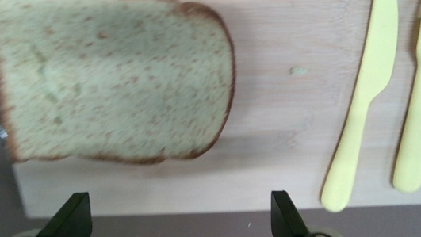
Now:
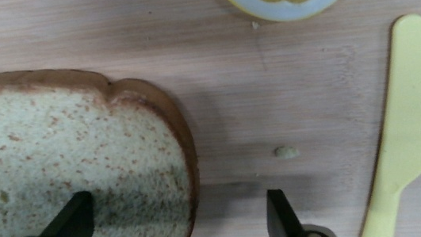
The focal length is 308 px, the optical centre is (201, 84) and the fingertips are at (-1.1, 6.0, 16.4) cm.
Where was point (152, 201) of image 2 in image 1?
[201, 95]
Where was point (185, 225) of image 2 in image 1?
[222, 116]
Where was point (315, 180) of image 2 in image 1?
[314, 94]
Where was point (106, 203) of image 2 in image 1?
[163, 97]
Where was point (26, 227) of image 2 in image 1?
[90, 118]
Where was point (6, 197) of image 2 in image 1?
[80, 90]
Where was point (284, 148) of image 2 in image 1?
[297, 68]
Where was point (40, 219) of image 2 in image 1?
[104, 110]
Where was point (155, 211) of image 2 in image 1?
[201, 104]
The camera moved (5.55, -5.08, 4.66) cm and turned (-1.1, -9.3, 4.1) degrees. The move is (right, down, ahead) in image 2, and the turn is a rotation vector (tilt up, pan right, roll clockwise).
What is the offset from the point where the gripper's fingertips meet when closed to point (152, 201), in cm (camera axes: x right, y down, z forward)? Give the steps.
Match in image 1: (201, 95)
Lens distortion: small
Corrected for the turn = (201, 95) rotated by (1.1, 9.3, -4.1) degrees = (252, 87)
Parallax in y = 87 - 201 = -114 px
Pixels from centre = 87 - 84 = 3 px
Depth = (focal length * move down - pixels from centre * move ahead) / parallax = (308 * (-5.08) - 3 * 4.66) / (-114) = (-1564.64 - 13.98) / (-114) = -1578.62 / (-114) = 13.8 cm
Right of the camera = (x - centre x) * depth / focal length = (152 - 201) * 13.8 / 308 = -2.2 cm
Down from the camera = (y - centre y) * depth / focal length = (201 - 84) * 13.8 / 308 = 5.2 cm
From the fingertips = (right, down, depth) - fingertips = (-2.2, 5.2, 13.8) - (-1.1, 6.0, 16.4) = (-1.1, -0.8, -2.6) cm
Between the fingers? maybe
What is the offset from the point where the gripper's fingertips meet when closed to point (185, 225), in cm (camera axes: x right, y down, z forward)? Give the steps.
Match in image 1: (222, 116)
Lens distortion: small
Corrected for the turn = (222, 116) rotated by (1.1, 9.3, -4.1) degrees = (275, 107)
Parallax in y = 107 - 225 = -118 px
Pixels from centre = 107 - 84 = 23 px
Depth = (focal length * move down - pixels from centre * move ahead) / parallax = (308 * (-5.08) - 23 * 4.66) / (-118) = (-1564.64 - 107.18) / (-118) = -1671.82 / (-118) = 14.2 cm
Right of the camera = (x - centre x) * depth / focal length = (185 - 201) * 14.2 / 308 = -0.7 cm
Down from the camera = (y - centre y) * depth / focal length = (225 - 84) * 14.2 / 308 = 6.5 cm
From the fingertips = (right, down, depth) - fingertips = (-0.7, 6.5, 14.2) - (-1.1, 6.0, 16.4) = (0.4, 0.5, -2.2) cm
Between the fingers? yes
